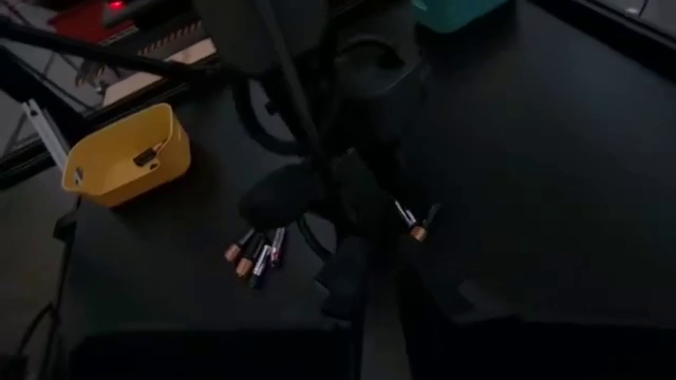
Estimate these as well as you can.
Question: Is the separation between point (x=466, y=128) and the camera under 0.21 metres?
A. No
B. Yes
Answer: A. No

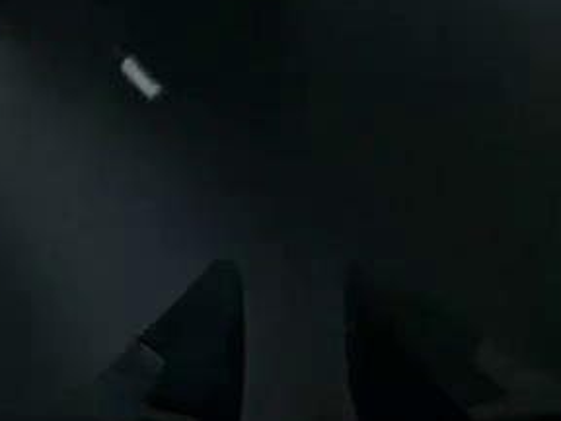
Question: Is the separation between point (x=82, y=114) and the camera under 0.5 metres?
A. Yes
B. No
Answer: A. Yes

